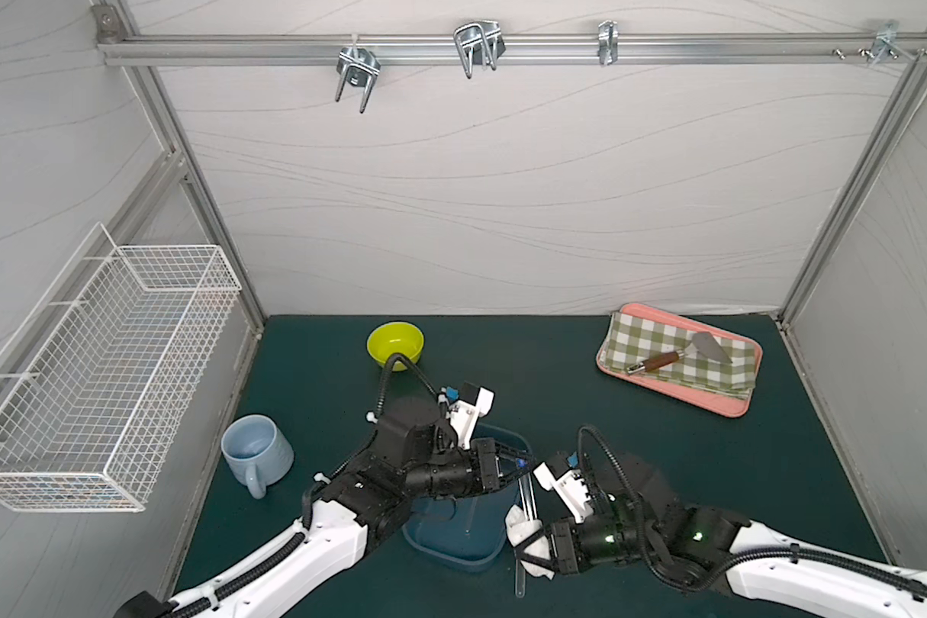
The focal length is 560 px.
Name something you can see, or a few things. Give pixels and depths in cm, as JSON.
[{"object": "metal clamp hook", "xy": [477, 44], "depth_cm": 78.4}, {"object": "small metal ring hook", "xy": [608, 50], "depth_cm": 79.5}, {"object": "metal U-bolt hook", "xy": [360, 66], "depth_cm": 81.8}, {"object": "metal bracket hook", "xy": [886, 42], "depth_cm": 78.0}, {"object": "white wire basket", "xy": [76, 409], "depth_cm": 68.9}, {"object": "aluminium top rail", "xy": [111, 50], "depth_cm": 78.8}]
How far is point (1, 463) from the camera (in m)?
0.591
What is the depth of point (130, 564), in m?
0.835
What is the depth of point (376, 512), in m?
0.583
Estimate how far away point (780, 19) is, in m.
0.820
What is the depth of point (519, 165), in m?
0.995
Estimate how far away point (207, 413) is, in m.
1.089
